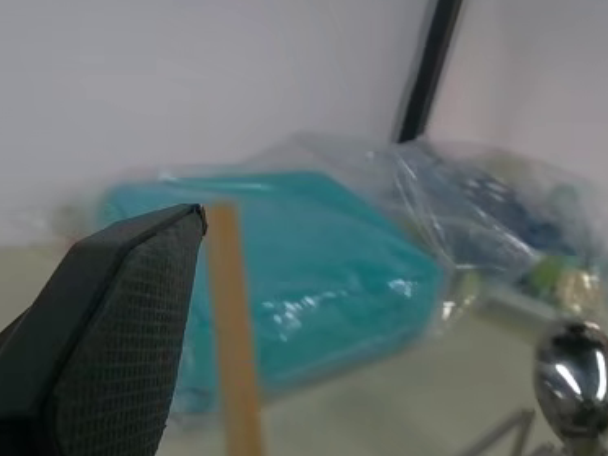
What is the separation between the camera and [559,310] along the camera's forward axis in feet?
1.870

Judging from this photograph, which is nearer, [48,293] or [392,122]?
[48,293]

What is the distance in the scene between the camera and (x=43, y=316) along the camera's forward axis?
0.070 meters

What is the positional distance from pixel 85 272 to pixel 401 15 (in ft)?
2.503

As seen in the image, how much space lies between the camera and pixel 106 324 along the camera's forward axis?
0.071 metres

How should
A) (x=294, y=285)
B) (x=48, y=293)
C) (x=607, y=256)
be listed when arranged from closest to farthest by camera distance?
(x=48, y=293) → (x=294, y=285) → (x=607, y=256)

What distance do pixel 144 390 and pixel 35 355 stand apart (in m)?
0.019

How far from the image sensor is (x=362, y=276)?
46.7 centimetres

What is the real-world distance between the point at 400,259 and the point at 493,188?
0.837ft

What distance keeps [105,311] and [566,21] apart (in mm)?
836

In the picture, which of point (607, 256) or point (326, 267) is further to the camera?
point (607, 256)

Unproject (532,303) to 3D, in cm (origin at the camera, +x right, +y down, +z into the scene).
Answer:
(20.9, 7.0, 58.0)

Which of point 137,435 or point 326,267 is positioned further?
point 326,267

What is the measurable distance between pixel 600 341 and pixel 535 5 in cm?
63.4

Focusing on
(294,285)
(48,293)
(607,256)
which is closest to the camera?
(48,293)

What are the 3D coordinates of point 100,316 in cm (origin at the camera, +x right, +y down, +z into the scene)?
(-2.1, 0.9, 7.0)

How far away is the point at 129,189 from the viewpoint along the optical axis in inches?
20.19

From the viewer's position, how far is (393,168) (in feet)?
2.083

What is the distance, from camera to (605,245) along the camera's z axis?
0.677 m

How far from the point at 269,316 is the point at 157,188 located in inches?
6.45

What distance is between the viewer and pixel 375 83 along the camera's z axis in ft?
2.636

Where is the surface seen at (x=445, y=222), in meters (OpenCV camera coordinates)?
(0.127, -0.005, 0.571)

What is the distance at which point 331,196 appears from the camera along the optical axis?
561mm
